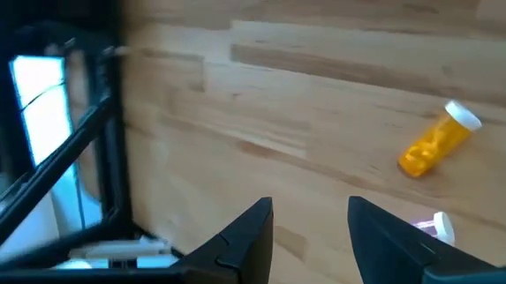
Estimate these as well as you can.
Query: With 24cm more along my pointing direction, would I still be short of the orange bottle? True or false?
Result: false
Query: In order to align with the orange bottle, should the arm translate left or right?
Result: Right, judging by the image.
